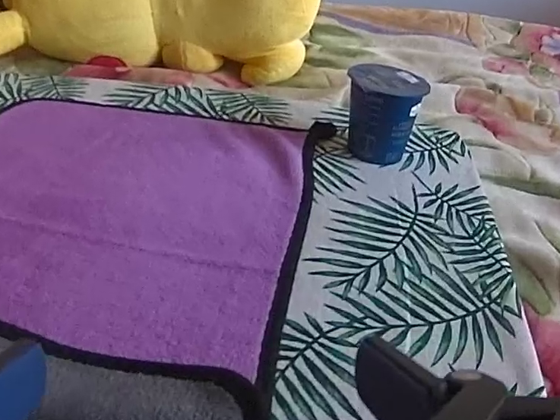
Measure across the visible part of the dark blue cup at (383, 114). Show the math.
Physical size ≈ 5.2 cm
Opposite edges: (349, 114), (416, 114)
Size in pixels = 416 − 349 = 67 px
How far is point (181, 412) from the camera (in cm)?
21.7
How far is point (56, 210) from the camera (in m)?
0.361
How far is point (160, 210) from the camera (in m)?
0.365
